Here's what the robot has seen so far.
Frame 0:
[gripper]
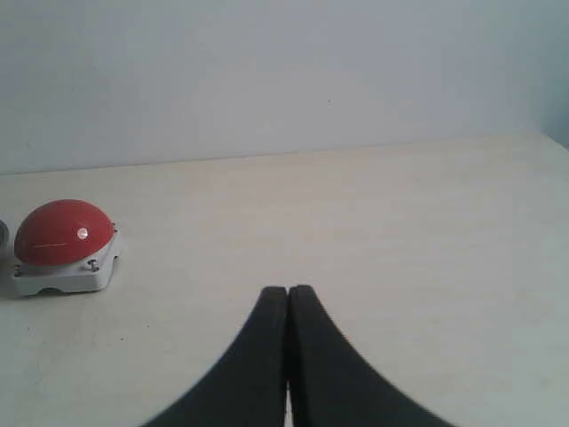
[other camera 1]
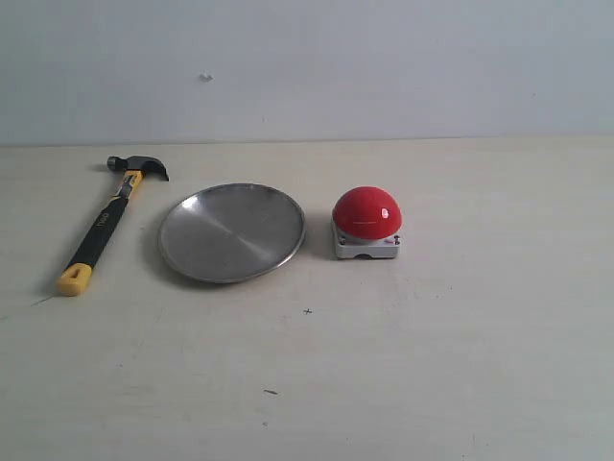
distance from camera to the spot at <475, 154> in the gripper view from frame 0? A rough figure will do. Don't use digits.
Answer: twenty-five inches
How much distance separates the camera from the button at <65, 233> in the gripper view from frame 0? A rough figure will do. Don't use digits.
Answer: sixteen inches
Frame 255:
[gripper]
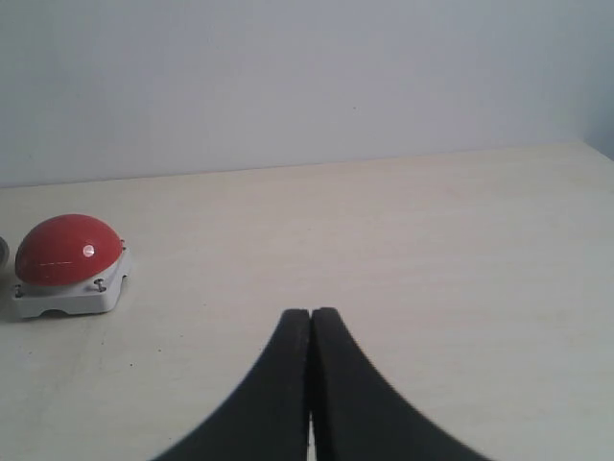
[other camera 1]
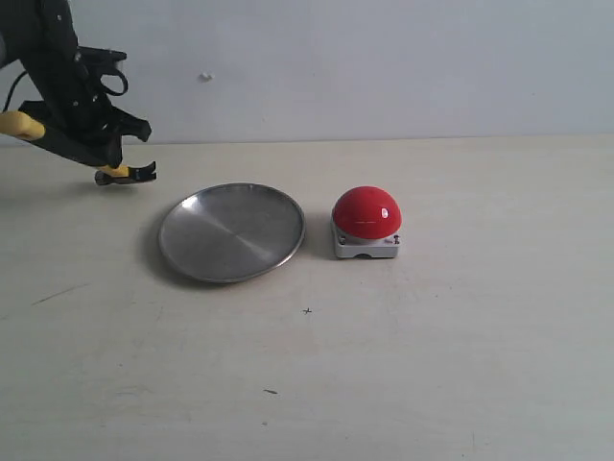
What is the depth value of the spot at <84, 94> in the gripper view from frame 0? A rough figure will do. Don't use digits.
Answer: twenty-five inches
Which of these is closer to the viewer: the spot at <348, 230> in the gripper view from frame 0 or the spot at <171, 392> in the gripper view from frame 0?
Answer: the spot at <171, 392> in the gripper view from frame 0
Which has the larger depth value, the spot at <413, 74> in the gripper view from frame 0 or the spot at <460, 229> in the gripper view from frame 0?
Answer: the spot at <413, 74> in the gripper view from frame 0
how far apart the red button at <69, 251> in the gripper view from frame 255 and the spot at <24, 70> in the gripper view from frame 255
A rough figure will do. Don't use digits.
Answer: twelve inches
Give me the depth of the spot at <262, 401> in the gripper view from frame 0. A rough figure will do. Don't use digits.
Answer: three inches
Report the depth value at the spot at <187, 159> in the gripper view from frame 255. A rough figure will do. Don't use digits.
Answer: twenty-seven inches
